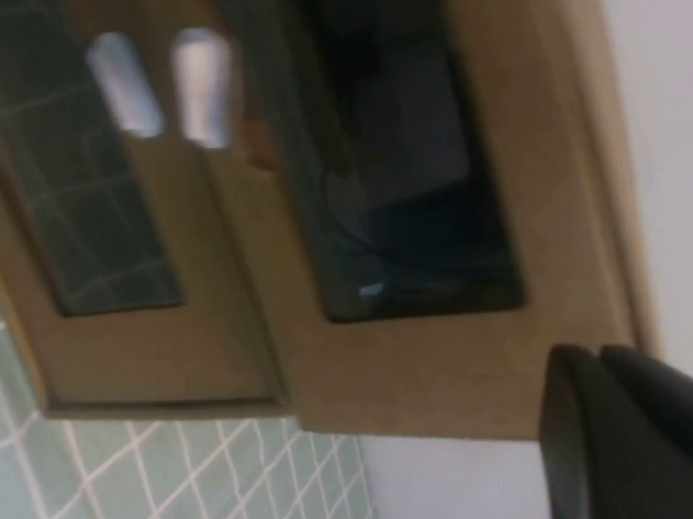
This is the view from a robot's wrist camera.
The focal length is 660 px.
Q: distance camera the spot at pixel x=652, y=134
A: About 44.3 centimeters.
Q: What's the z-distance of the spot at pixel x=678, y=303 from the camera?
A: About 47.1 centimeters.
Q: What's the camera's distance to the spot at pixel x=462, y=314?
A: About 24.0 centimeters.
Q: I'd like to know which is nearer the camera: the spot at pixel x=185, y=435 or the spot at pixel x=438, y=274.
A: The spot at pixel x=438, y=274.
Q: At what distance from the camera does the spot at pixel x=125, y=376 appear?
A: About 30.2 centimeters.
Q: Depth reading at the spot at pixel x=528, y=313?
A: About 22.9 centimeters.
Q: Tell me the distance between the spot at pixel x=678, y=303 and the spot at pixel x=462, y=314.
A: About 29.9 centimeters.
